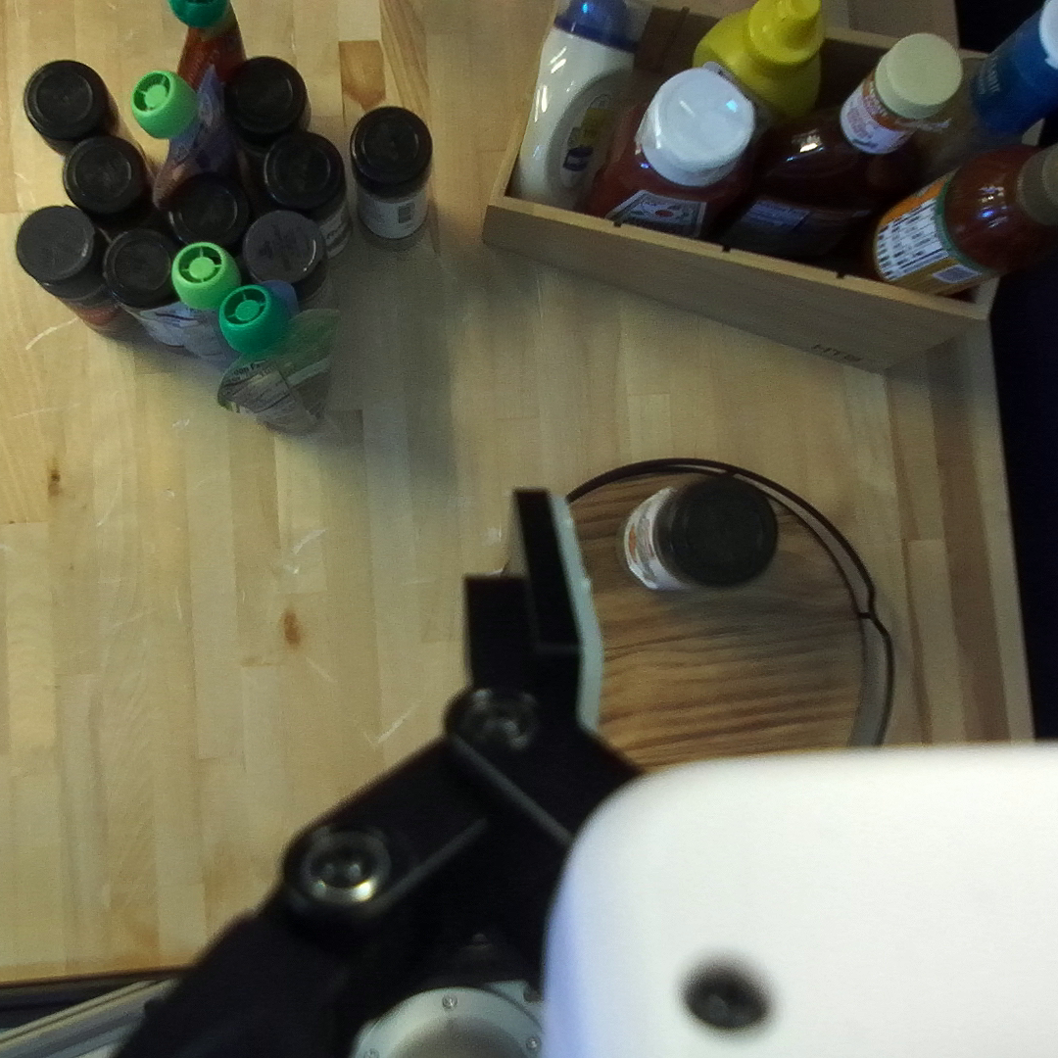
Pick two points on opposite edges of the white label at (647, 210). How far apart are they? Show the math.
True size ≈ 4.8 cm
Edges: (618, 205), (702, 220)
Apparent size = √((702 - 618)² + (220 - 205)²) = 85 px
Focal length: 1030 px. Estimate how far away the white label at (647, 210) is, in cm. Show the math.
Depth = focal length · true size / apparent size = 1030 · 4.8 / 85 = 58.2 cm
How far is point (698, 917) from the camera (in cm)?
6.9
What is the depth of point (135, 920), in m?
0.62
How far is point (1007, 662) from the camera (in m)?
0.65
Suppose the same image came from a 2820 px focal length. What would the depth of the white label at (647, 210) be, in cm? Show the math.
Depth = focal length · true size / apparent size = 2820 · 4.8 / 85 = 159.2 cm
